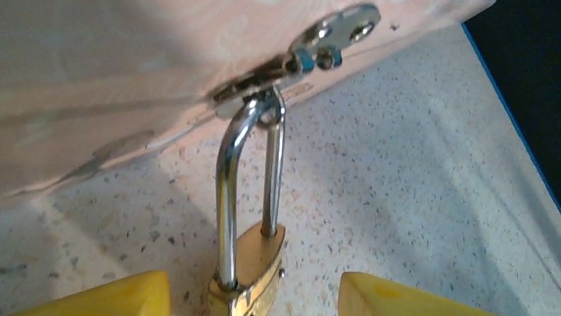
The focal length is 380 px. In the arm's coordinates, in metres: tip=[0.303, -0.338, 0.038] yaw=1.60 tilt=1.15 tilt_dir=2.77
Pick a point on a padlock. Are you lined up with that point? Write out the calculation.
Padlock: pixel (248, 296)
Spot straight below the gripper: (241, 295)
Error right in the picture ≈ 0.003 m
Error up in the picture ≈ 0.000 m
Picture right, in the arm's axes = (cos(yaw), sin(yaw)) = (cos(1.60), sin(1.60)) = (-0.029, 1.000)
Picture up, in the arm's axes = (-sin(yaw), cos(yaw)) = (-1.000, -0.029)
Move = error right · picture right + error up · picture up = 0.003 · (-0.029, 1.000) + 0.000 · (-1.000, -0.029) = (0.000, 0.003) m
Goal = tip + move = (0.303, -0.338) + (0.000, 0.003) = (0.303, -0.335) m
Length of the move = √(0.000² + 0.003²) = 0.003 m
Lined up (within 0.02 m)? 0.003 < 0.02, so yes
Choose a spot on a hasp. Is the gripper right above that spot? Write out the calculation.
Hasp: pixel (326, 40)
Spot straight below the gripper: (241, 295)
Error right in the picture ≈ -0.018 m (measured parallel to the ground, though from here the point appears right of the landing spot)
Error up in the picture ≈ 0.040 m
Picture right, in the arm's axes = (cos(yaw), sin(yaw)) = (cos(1.60), sin(1.60)) = (-0.029, 1.000)
Picture up, in the arm's axes = (-sin(yaw), cos(yaw)) = (-1.000, -0.029)
Move = error right · picture right + error up · picture up = -0.018 · (-0.029, 1.000) + 0.040 · (-1.000, -0.029) = (-0.039, -0.019) m
Goal = tip + move = (0.303, -0.338) + (-0.039, -0.019) = (0.264, -0.357) m
Length of the move = √((-0.039)² + (-0.019)²) = 0.043 m
Lined up (within 0.02 m)? 0.043 ≥ 0.02, so no
